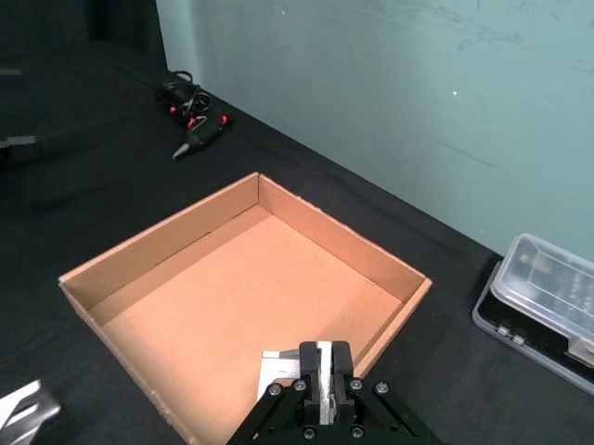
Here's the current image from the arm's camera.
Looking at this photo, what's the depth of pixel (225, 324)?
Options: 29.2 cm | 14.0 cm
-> 29.2 cm
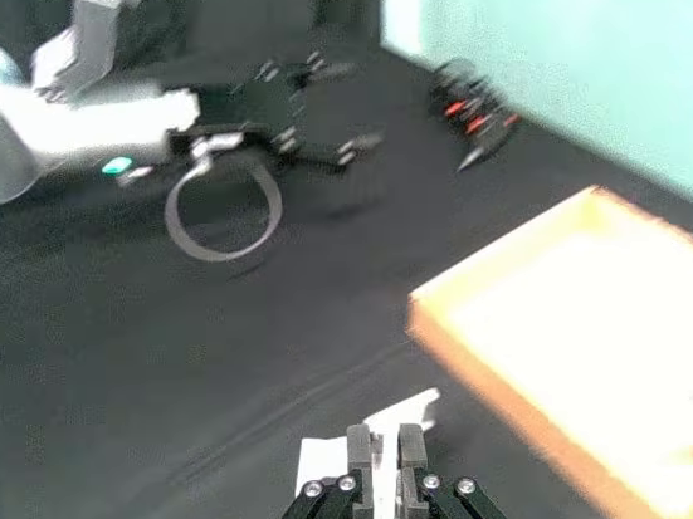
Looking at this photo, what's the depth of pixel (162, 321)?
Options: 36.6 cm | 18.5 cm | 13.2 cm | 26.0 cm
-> 36.6 cm
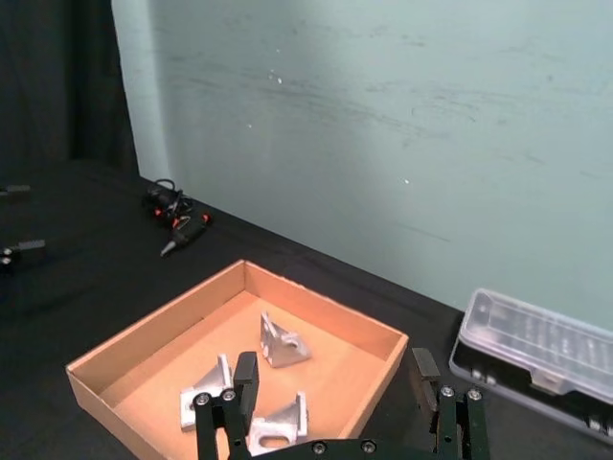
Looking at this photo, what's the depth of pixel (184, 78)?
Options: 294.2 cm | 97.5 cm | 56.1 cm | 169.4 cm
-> 97.5 cm
